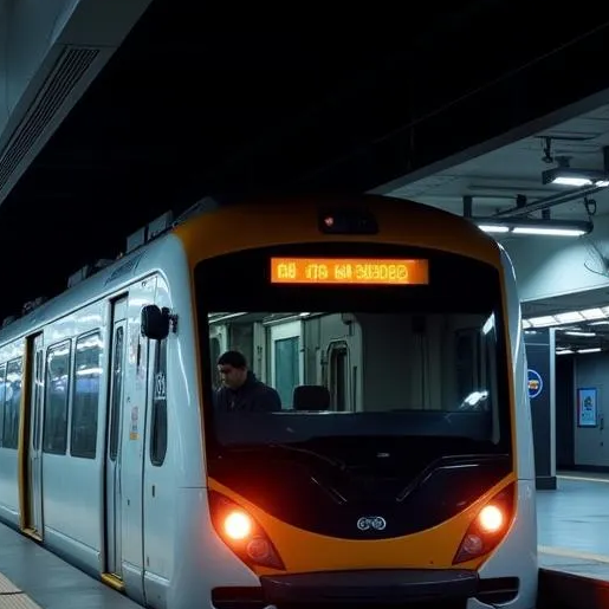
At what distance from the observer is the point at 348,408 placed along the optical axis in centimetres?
826

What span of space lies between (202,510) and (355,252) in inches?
70.4

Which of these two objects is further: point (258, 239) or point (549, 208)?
point (549, 208)

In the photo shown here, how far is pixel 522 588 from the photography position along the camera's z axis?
828 centimetres

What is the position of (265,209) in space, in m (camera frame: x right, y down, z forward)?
(-0.23, -0.56, 8.66)

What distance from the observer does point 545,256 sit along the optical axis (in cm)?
2099

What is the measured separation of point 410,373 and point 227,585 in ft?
5.21

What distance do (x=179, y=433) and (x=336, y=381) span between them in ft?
3.11

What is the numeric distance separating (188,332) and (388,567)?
69.0 inches

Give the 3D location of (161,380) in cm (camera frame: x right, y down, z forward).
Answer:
(-86, 46, 876)

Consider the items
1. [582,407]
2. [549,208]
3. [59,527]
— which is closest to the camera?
[59,527]

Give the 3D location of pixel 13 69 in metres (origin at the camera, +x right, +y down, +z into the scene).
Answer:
(-2.10, -1.70, 10.61)

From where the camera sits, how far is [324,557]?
790cm

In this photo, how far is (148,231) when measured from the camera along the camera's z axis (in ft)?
40.1

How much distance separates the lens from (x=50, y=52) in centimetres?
853

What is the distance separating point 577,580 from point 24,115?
507 cm

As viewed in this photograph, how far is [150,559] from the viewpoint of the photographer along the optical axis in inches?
352

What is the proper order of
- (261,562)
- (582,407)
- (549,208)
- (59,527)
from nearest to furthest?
(261,562), (59,527), (549,208), (582,407)

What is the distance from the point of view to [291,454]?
26.4 feet

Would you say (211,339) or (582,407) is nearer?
(211,339)

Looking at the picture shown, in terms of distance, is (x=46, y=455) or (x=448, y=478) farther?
(x=46, y=455)

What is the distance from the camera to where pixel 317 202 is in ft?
28.8

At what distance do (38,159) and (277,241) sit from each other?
6430 mm
